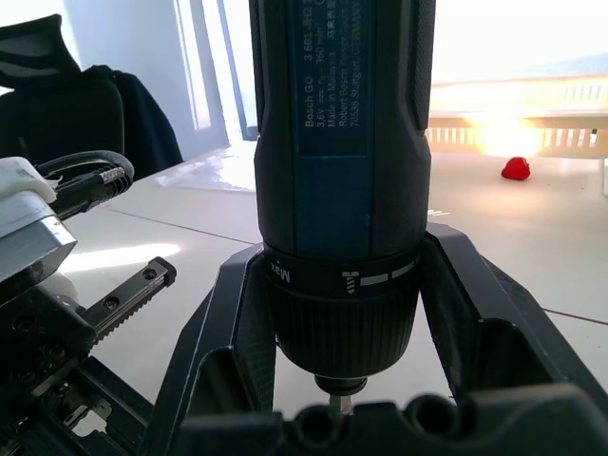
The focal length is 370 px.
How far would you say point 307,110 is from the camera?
0.214 ft

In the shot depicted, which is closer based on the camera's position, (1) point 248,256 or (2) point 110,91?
(1) point 248,256

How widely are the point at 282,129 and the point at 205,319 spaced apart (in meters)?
0.04

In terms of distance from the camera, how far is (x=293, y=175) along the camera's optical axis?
0.227ft

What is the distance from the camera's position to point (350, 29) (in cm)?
6.0

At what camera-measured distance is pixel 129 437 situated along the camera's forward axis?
0.388 feet

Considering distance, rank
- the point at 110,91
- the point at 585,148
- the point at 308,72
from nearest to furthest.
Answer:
the point at 308,72 → the point at 585,148 → the point at 110,91

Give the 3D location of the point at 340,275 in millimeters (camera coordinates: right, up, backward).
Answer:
(7, -9, -73)

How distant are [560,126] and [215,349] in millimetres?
418

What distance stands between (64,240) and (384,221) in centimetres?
8.3

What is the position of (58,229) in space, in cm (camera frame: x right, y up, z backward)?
(-6.6, 0.0, -9.6)

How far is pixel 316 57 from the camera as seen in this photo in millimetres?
62

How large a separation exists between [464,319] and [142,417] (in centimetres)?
11.0

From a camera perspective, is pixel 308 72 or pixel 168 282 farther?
pixel 168 282

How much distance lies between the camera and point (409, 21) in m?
0.06

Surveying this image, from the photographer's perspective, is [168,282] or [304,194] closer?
[304,194]

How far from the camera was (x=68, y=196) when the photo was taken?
11.2 cm

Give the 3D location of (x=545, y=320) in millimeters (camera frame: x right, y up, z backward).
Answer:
(40, -15, -61)

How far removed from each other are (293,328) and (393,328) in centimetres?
2.3

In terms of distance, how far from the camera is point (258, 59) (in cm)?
6.8

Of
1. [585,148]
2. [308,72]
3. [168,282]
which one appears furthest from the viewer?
[585,148]

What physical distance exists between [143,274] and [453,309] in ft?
0.46

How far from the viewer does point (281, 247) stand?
0.08m
